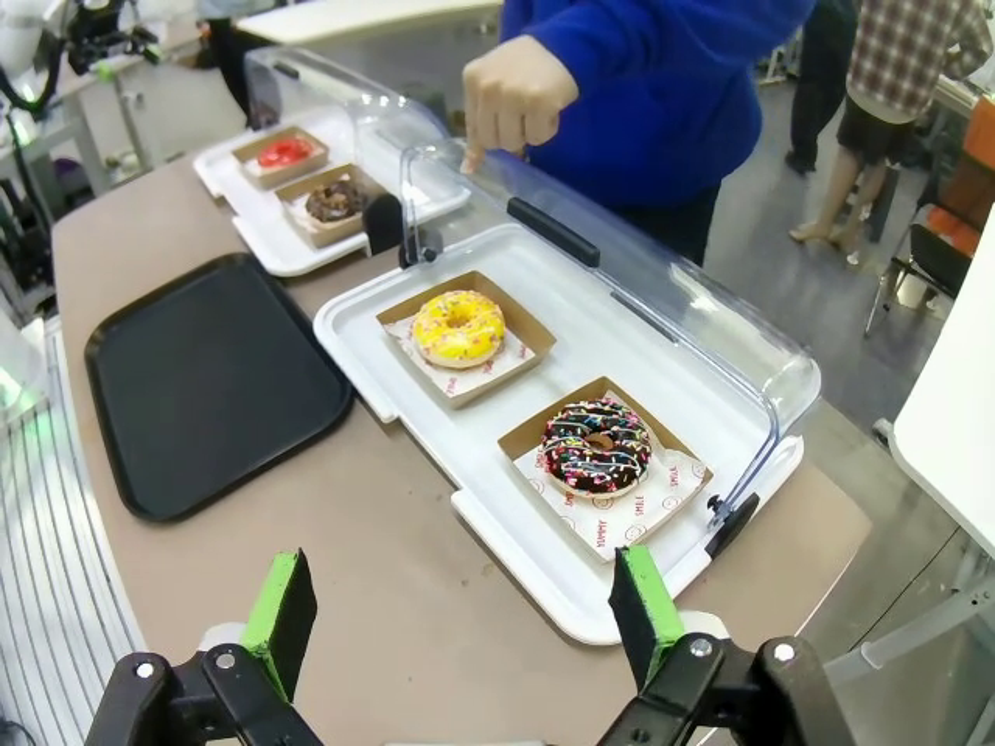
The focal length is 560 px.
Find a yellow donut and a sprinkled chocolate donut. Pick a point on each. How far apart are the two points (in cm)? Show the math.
Yellow donut: at (457, 330), depth ~ 55.1 cm
Sprinkled chocolate donut: at (596, 449), depth ~ 46.1 cm
Offset across the image ~ 16.2 cm
Depth offset = 55.1 - 46.1 = 9.0 cm
Straight-line distance = sqrt(offset across the image**2 + depth offset**2) = sqrt(16.2**2 + 9.0**2) = 18.5 cm
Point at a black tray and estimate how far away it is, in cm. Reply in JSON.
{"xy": [215, 381], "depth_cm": 55.7}
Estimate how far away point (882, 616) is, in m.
1.16
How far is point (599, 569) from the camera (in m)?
0.42
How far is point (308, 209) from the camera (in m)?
0.71
